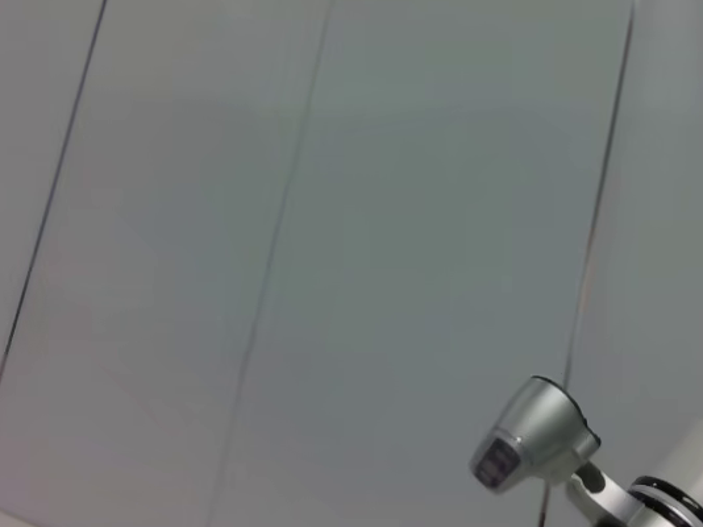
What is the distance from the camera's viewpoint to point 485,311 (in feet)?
2.81

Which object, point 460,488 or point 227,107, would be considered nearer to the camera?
point 460,488

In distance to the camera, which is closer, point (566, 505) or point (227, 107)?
point (566, 505)

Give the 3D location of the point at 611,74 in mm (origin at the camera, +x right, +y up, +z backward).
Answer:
(275, 201, -860)

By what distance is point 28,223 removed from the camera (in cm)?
112.7

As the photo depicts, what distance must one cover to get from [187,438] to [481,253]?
0.42 meters

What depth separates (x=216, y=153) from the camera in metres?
1.06

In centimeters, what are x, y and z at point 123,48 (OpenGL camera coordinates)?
(-33.4, 31.6, -116.9)

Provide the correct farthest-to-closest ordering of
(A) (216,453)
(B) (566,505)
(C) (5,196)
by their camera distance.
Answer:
1. (C) (5,196)
2. (A) (216,453)
3. (B) (566,505)

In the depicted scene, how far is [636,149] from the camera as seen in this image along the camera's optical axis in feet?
2.71

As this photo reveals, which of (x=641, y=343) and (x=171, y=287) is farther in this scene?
(x=171, y=287)

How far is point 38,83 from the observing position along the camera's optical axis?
1.11m

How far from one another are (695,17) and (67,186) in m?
0.84

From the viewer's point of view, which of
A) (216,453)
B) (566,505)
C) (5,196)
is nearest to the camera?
(566,505)

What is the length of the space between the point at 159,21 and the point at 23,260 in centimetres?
39.2

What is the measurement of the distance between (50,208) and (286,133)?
15.28 inches

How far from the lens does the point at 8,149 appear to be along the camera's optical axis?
1082 mm

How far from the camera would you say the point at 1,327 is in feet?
3.65

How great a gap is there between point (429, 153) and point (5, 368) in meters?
0.67

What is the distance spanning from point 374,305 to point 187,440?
287 mm

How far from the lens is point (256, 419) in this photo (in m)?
0.94

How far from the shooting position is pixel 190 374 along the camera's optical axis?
994 mm

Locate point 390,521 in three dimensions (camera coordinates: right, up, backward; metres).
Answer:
(0.040, -0.268, -0.845)
